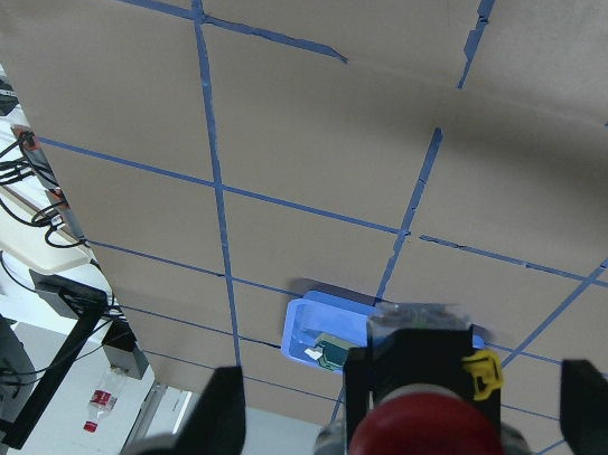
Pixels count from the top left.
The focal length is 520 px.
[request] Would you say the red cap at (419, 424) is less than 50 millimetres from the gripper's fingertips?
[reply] Yep
